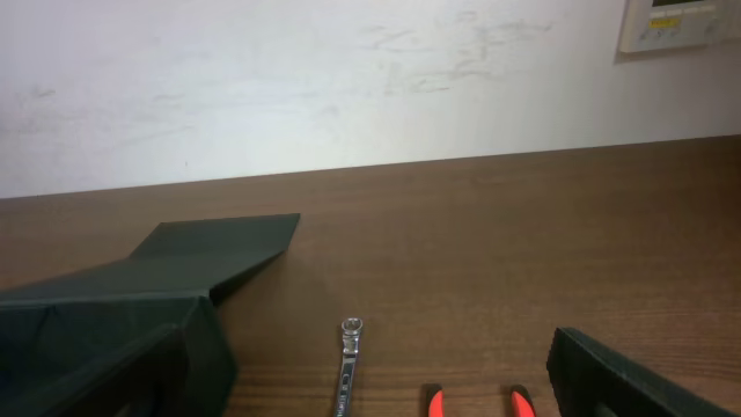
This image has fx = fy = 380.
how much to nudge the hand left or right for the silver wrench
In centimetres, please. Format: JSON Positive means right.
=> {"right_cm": -1.3}
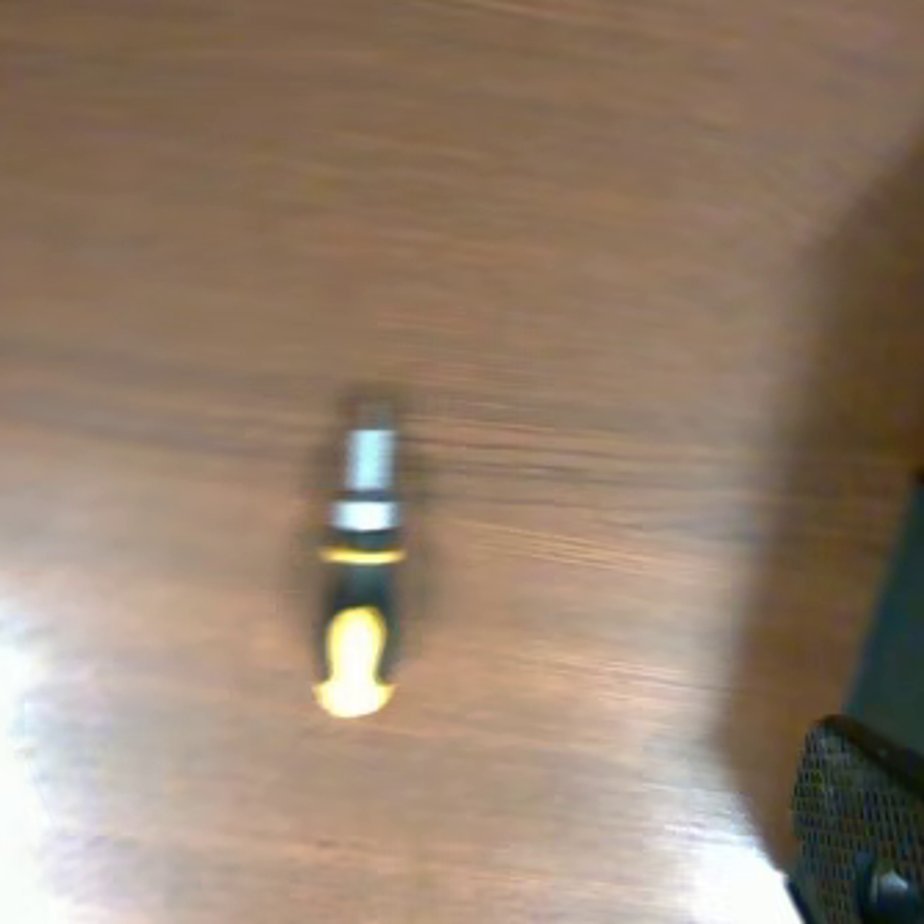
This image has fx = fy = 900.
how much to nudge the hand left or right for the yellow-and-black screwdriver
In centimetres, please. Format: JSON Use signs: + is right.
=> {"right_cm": -0.6}
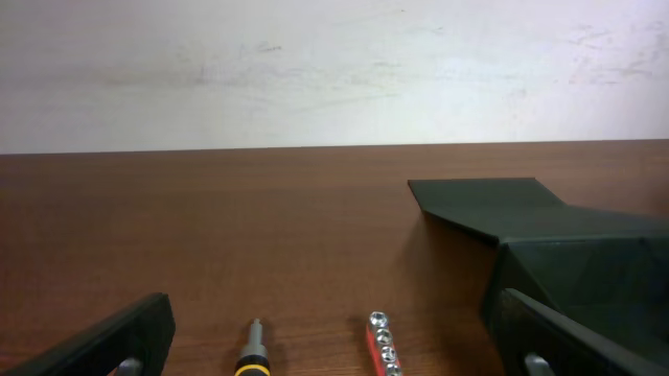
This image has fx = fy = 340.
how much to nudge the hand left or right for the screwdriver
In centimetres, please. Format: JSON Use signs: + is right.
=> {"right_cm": -5.8}
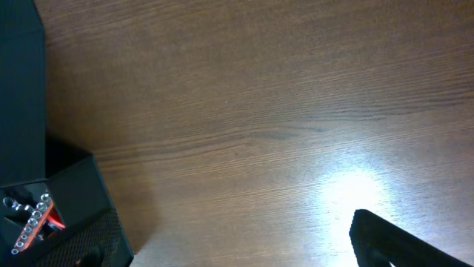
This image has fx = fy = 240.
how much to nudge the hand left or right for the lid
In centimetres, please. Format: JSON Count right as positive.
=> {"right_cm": -26.0}
